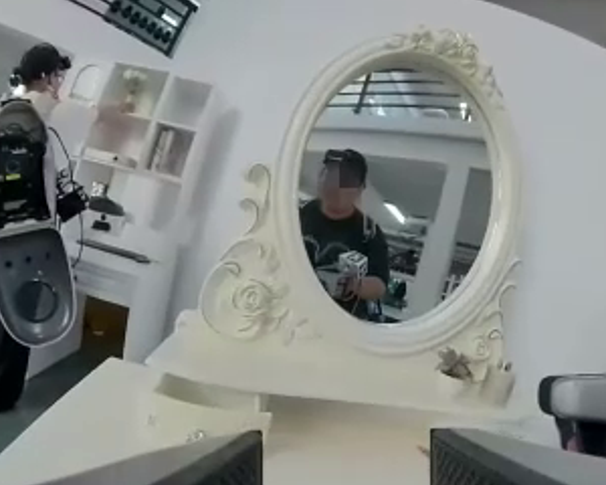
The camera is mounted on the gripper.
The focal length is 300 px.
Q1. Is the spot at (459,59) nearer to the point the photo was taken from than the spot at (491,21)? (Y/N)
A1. Y

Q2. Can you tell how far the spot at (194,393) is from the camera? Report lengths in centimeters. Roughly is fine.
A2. 40

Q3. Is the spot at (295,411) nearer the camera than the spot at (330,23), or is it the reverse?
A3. spot at (295,411)

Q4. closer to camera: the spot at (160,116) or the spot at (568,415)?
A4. spot at (568,415)

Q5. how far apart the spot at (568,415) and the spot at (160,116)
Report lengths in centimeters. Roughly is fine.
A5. 209

